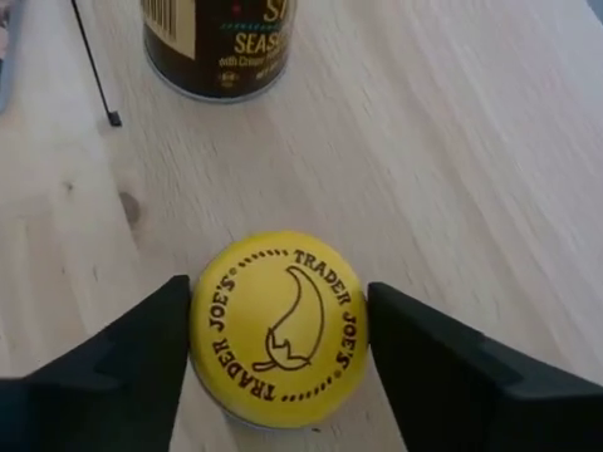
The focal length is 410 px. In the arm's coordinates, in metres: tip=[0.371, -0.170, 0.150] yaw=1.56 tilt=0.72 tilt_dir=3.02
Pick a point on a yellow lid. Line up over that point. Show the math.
Yellow lid: pixel (278, 329)
Going straight down, the gripper lands at: (282, 298)
Error right in the image ≈ -0.001 m
Error up in the image ≈ -0.009 m
Image right, in the arm's axes = (cos(yaw), sin(yaw)) = (cos(1.56), sin(1.56)) = (0.011, 1.000)
Image up, in the arm's axes = (-sin(yaw), cos(yaw)) = (-1.000, 0.011)
Move = error right × image right + error up × image up = -0.001 × (0.011, 1.000) + (-0.009) × (-1.000, 0.011) = (0.009, -0.001) m
Target = tip + move = (0.371, -0.170) + (0.009, -0.001) = (0.380, -0.171) m
Distance to move = √(0.009² + (-0.001)²) = 0.009 m
Lined up before the move (within 0.02 m)? 0.009 < 0.02, so yes
